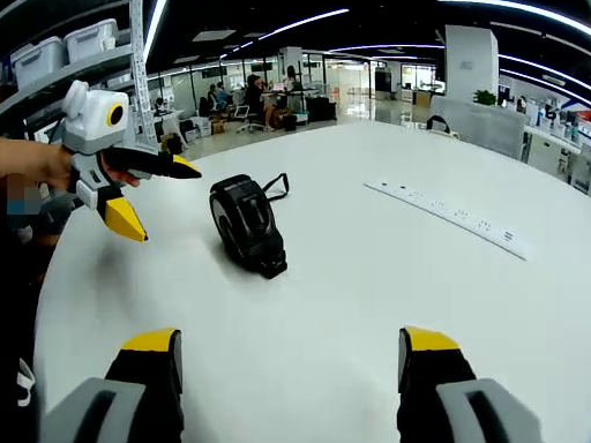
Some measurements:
Operator: How far does the camera sit from pixel (x=324, y=139), in inches?
Robot: Approximately 27.8 in
Operator: I need to know: is pixel (x=372, y=327) over 17 in from the camera? Return a boolean.
Robot: False
Operator: How far is pixel (x=372, y=327) away from pixel (x=88, y=171), in inches?
Robot: Approximately 11.9 in
Operator: what depth is pixel (x=309, y=134) at
Answer in inches.
Robot: Approximately 30.7 in
